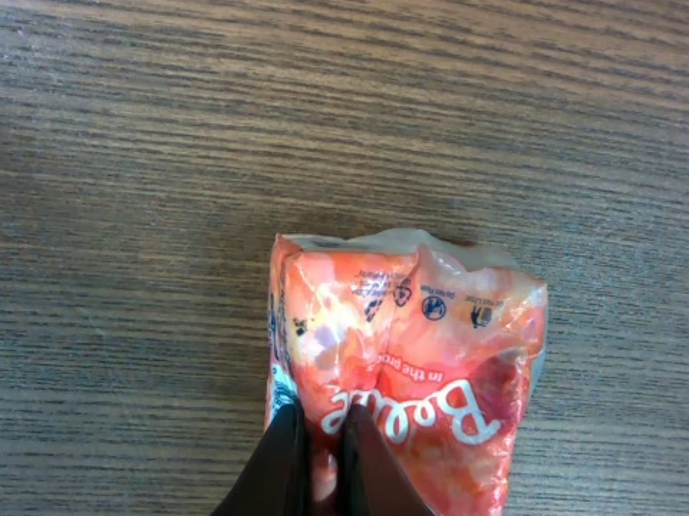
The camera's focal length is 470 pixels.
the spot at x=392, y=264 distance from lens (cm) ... 8.6
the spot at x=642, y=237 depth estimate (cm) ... 11.7
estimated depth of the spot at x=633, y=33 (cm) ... 10.8
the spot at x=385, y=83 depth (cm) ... 10.2
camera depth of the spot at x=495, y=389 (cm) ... 9.3
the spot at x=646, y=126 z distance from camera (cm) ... 11.3
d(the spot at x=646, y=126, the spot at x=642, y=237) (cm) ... 2.7
